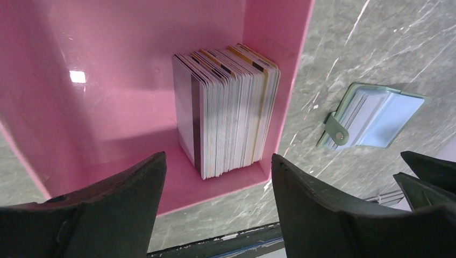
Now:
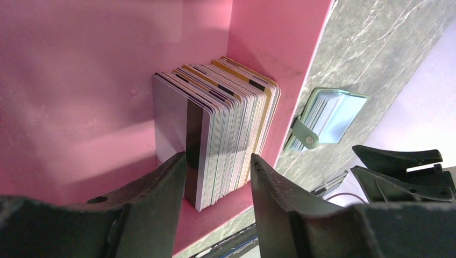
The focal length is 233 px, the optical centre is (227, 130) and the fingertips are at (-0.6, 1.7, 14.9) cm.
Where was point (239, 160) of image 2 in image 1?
[241, 137]
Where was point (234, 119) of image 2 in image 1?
[230, 94]
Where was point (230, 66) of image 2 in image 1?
[241, 51]
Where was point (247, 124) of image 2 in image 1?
[245, 99]
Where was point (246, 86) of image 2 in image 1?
[246, 67]
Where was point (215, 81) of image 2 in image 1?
[220, 62]
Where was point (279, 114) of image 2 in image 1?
[281, 95]
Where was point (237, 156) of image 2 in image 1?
[238, 132]
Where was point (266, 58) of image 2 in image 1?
[270, 42]
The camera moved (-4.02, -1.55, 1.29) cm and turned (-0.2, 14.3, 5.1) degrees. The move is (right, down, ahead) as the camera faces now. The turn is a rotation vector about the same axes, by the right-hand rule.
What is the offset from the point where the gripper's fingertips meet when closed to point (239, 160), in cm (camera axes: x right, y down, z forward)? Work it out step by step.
Match in image 1: (241, 137)
Lens distortion: small
With the camera's turn undone = (241, 137) rotated by (0.2, -14.3, -5.1) degrees = (183, 138)
Shift in x = 183 - 239 = -56 px
Pixels from centre = 183 - 227 = -44 px
Depth = (focal length · move right - pixels from centre · move ahead) / shift = (233 · (-4.02) - (-44) · 1.29) / (-56) = (-936.66 - (-56.76)) / (-56) = -879.9 / (-56) = 15.7 cm
Right of the camera = (x - centre x) · depth / focal length = (239 - 227) · 15.7 / 233 = 0.8 cm
Down from the camera = (y - centre y) · depth / focal length = (160 - 130) · 15.7 / 233 = 2.0 cm
From the fingertips = (right, down, depth) - fingertips = (0.8, 2.0, 15.7) - (-0.6, 1.7, 14.9) = (1.4, 0.3, 0.8) cm
Would closing now pinch that exact spot? yes
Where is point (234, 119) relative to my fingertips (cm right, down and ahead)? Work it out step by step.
Match in image 1: (230, 94)
Lens distortion: small
With the camera's turn undone = (230, 94) rotated by (0.2, -14.3, -5.1) degrees = (167, 95)
Shift in x = 167 - 234 = -67 px
Pixels from centre = 167 - 227 = -60 px
Depth = (focal length · move right - pixels from centre · move ahead) / shift = (233 · (-4.02) - (-60) · 1.29) / (-67) = (-936.66 - (-77.4)) / (-67) = -859.26 / (-67) = 12.8 cm
Right of the camera = (x - centre x) · depth / focal length = (234 - 227) · 12.8 / 233 = 0.4 cm
Down from the camera = (y - centre y) · depth / focal length = (119 - 130) · 12.8 / 233 = -0.6 cm
From the fingertips = (right, down, depth) - fingertips = (0.4, -0.6, 12.8) - (-0.6, 1.7, 14.9) = (1.0, -2.3, -2.1) cm
Would closing now pinch that exact spot? no
